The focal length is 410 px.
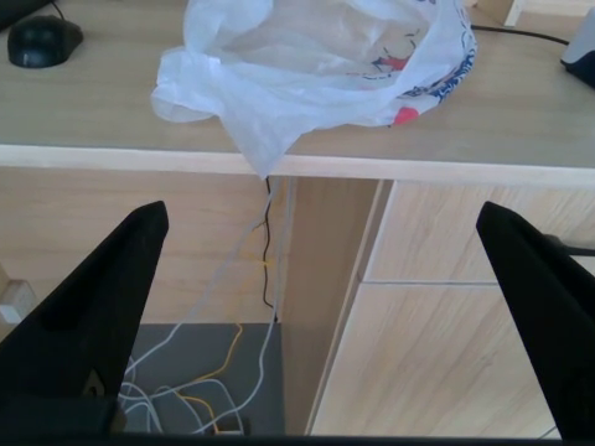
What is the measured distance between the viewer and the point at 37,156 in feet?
0.885

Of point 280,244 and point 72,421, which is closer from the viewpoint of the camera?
point 72,421

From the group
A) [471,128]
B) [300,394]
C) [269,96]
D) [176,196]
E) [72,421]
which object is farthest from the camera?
[176,196]

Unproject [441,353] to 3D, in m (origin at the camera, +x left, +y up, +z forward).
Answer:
(-0.169, -0.154, 0.475)

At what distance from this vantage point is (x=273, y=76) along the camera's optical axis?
0.254 m

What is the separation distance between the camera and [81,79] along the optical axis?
13.66 inches

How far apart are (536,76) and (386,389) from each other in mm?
422

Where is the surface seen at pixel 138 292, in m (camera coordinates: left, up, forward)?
(0.042, -0.018, 0.106)

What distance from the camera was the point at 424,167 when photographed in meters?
0.297

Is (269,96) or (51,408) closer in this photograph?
(51,408)

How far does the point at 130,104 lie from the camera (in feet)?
1.056

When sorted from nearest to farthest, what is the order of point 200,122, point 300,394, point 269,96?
1. point 269,96
2. point 200,122
3. point 300,394

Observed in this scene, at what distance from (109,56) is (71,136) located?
0.496ft

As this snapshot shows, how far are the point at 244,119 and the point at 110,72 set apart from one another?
189 millimetres

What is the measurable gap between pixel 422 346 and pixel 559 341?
0.396 m

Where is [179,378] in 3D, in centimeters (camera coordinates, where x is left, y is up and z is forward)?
(31.4, -41.1, 106.3)

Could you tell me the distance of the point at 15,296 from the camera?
97.5 centimetres

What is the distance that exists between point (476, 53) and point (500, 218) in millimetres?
459

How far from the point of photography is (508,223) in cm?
11.9

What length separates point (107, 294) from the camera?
0.293 feet

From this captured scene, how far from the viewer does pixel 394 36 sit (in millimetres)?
437

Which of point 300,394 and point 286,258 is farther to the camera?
point 286,258

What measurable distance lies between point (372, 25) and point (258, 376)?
2.998ft
